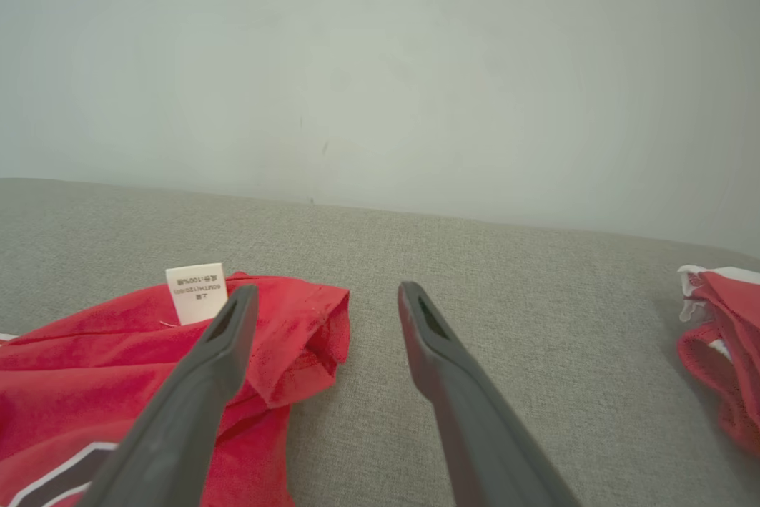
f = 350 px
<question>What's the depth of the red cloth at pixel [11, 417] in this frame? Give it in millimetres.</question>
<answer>Looks like 148 millimetres.</answer>
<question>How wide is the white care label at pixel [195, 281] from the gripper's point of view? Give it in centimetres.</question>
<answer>Looks like 2.5 centimetres.</answer>
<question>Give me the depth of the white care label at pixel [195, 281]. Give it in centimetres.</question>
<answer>Approximately 16.3 centimetres.</answer>
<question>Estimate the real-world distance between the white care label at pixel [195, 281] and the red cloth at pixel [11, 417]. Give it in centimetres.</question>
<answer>It comes to 9.9 centimetres.</answer>
